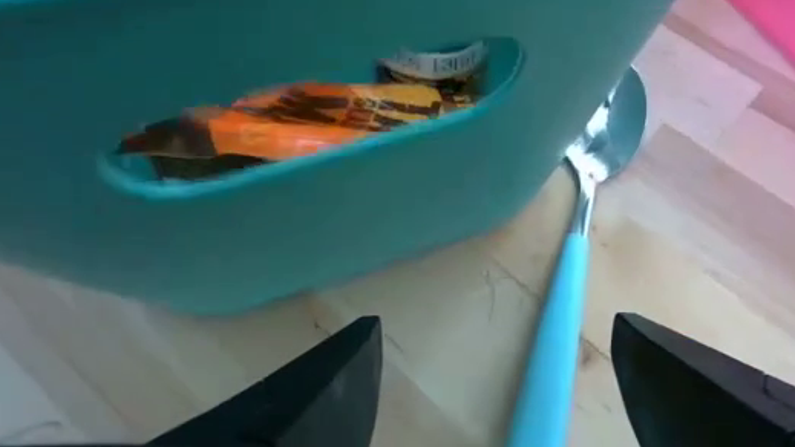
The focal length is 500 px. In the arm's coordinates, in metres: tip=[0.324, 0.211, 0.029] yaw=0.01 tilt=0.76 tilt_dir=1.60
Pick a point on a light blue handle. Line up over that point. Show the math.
Light blue handle: at (541, 421)
Where the gripper would land: (501, 377)
Gap right in the image: about 0.009 m
Gap up in the image: about -0.013 m
Image right, in the arm's axes = (cos(yaw), sin(yaw)) = (cos(0.01), sin(0.01)) = (1.000, 0.010)
Image up, in the arm's axes = (-sin(yaw), cos(yaw)) = (-0.010, 1.000)
Move = gap right * image right + gap up * image up = 0.009 * (1.000, 0.010) + (-0.013) * (-0.010, 1.000) = (0.009, -0.013) m
Goal = tip + move = (0.324, 0.211) + (0.009, -0.013) = (0.333, 0.198) m
Distance to move = sqrt(0.009^2 + (-0.013)^2) = 0.016 m
Already lined up (within 0.02 m)? 0.016 < 0.02, so yes
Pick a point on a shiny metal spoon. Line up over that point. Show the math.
Shiny metal spoon: at (602, 150)
Where the gripper would land: (501, 377)
Gap right in the image: about 0.039 m
Gap up in the image: about 0.081 m
Image right, in the arm's axes = (cos(yaw), sin(yaw)) = (cos(0.01), sin(0.01)) = (1.000, 0.010)
Image up, in the arm's axes = (-sin(yaw), cos(yaw)) = (-0.010, 1.000)
Move = gap right * image right + gap up * image up = 0.039 * (1.000, 0.010) + 0.081 * (-0.010, 1.000) = (0.038, 0.081) m
Goal = tip + move = (0.324, 0.211) + (0.038, 0.081) = (0.362, 0.292) m
Distance to move = sqrt(0.038^2 + 0.081^2) = 0.089 m
Already lined up (within 0.02 m)? 0.089 >= 0.02, so no
